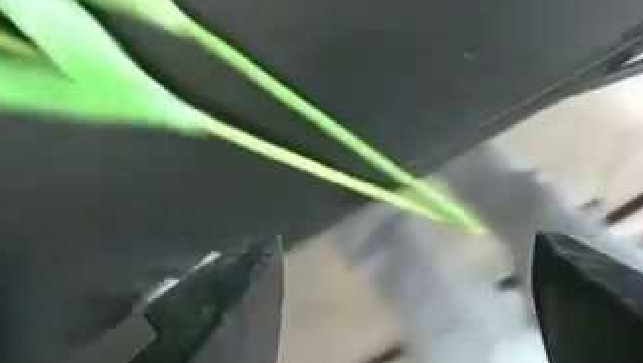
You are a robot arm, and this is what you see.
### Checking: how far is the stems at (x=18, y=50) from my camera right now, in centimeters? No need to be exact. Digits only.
18

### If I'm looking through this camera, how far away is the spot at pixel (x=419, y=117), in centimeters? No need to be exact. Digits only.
26

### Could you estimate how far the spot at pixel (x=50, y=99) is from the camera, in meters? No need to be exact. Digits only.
0.19

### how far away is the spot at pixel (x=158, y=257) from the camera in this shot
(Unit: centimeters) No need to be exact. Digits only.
25

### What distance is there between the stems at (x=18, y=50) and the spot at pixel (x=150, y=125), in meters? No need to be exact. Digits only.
0.05

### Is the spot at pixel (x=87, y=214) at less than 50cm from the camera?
Yes.

